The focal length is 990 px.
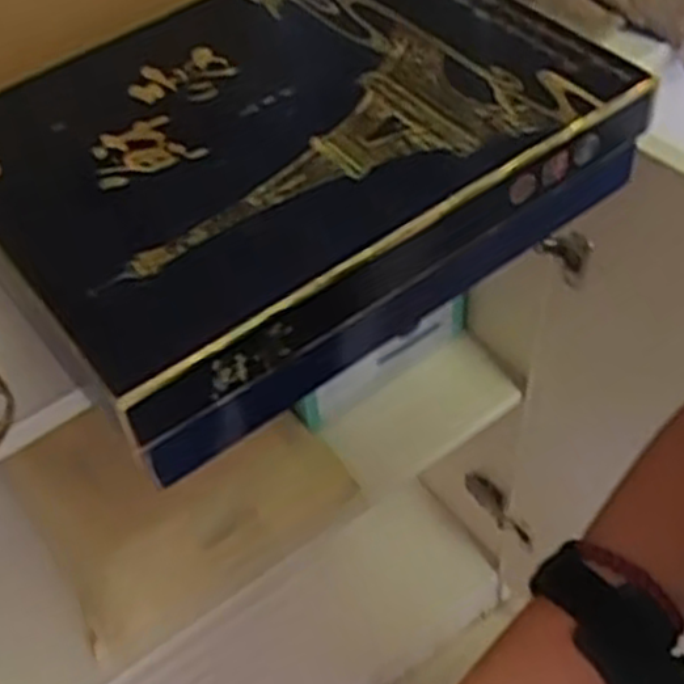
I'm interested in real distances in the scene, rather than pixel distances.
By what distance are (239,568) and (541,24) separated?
0.56m

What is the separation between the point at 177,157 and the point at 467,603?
97.9 cm

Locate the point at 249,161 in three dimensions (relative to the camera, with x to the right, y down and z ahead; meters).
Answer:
(-0.057, -0.112, 0.608)

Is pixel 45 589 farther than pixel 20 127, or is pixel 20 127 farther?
pixel 45 589

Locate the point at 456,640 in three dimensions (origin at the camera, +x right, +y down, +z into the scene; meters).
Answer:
(0.158, 0.412, 1.398)

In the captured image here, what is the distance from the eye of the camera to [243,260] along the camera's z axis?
526 millimetres

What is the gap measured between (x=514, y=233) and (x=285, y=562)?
18.55 inches

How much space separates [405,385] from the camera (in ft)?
3.16

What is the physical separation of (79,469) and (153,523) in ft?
0.30

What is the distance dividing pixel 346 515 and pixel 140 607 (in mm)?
214

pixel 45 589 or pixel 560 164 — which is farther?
pixel 45 589

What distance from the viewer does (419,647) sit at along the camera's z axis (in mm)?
1377

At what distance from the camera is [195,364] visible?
476 mm

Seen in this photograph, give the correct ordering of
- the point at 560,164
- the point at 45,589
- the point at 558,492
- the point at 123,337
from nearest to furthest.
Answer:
the point at 123,337 < the point at 560,164 < the point at 45,589 < the point at 558,492

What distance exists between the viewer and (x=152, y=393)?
0.47 meters

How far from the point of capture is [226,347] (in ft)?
1.58

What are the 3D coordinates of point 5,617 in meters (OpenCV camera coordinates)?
(-0.280, 0.229, 0.822)

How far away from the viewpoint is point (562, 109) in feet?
1.85

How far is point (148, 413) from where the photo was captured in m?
0.47

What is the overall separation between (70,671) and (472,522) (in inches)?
24.86

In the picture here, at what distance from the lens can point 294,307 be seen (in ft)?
1.63

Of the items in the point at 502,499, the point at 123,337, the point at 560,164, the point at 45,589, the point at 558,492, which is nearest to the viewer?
the point at 123,337

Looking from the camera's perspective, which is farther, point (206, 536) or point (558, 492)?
point (558, 492)
